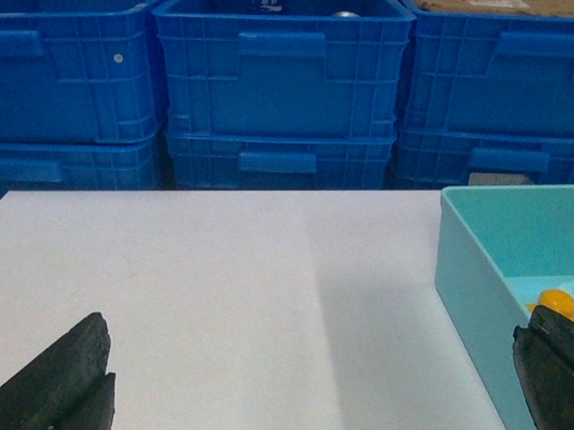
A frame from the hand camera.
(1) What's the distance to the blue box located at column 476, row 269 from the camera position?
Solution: Roughly 38.3 cm.
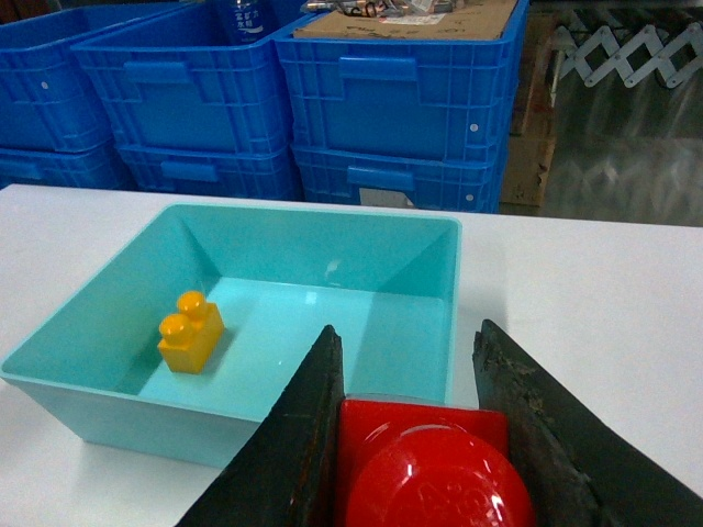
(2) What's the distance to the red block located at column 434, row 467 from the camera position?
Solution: Roughly 6.5 cm.
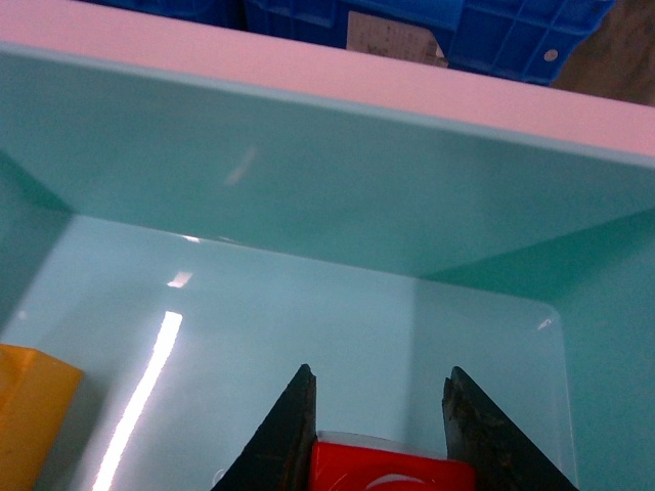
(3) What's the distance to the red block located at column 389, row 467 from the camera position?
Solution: Roughly 7.3 cm.
